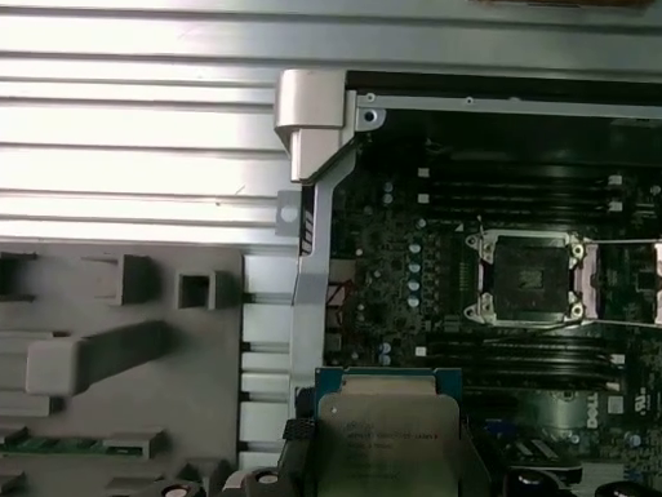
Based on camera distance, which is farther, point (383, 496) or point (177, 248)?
point (177, 248)

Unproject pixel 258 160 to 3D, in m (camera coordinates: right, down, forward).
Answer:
(-0.060, -0.074, 0.433)

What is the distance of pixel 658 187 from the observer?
0.39 metres

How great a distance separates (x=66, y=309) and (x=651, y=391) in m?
0.47

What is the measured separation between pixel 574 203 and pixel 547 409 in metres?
0.16

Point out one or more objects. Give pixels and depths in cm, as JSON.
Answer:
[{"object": "cpu", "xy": [386, 453], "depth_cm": 15.1}, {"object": "case wall", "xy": [314, 169], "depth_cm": 25.8}]

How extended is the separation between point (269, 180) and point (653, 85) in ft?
0.93

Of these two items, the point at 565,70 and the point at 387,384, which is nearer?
the point at 387,384

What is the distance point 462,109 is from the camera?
25.3 centimetres

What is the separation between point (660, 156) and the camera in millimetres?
355

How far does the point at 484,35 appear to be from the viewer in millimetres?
428

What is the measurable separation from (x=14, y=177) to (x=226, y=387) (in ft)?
0.83

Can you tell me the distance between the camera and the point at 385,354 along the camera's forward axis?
1.279ft

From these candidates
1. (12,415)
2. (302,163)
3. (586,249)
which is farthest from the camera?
(12,415)

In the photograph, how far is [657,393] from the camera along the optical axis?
383mm

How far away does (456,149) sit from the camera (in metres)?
0.37

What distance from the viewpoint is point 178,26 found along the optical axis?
0.44 m

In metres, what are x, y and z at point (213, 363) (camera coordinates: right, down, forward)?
(-0.094, 0.092, 0.419)
